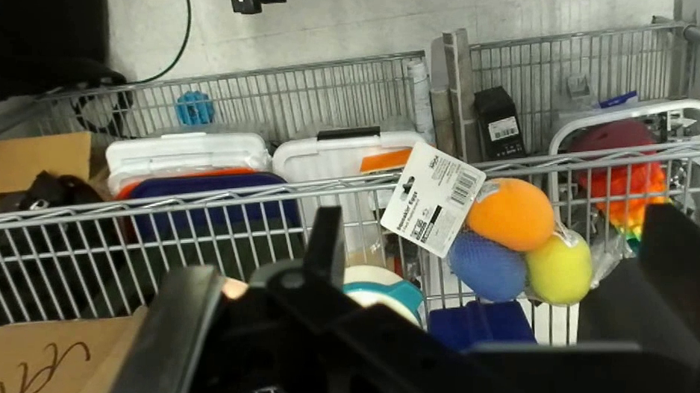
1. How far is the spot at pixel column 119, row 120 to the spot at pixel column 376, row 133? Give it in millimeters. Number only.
651
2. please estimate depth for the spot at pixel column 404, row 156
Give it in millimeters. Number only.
957
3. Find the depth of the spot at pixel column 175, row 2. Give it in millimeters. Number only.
1202
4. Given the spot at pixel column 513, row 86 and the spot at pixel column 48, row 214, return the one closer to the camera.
spot at pixel column 48, row 214
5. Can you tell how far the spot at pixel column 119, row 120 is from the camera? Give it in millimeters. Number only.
1290
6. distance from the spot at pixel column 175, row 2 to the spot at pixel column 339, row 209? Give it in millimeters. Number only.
1195
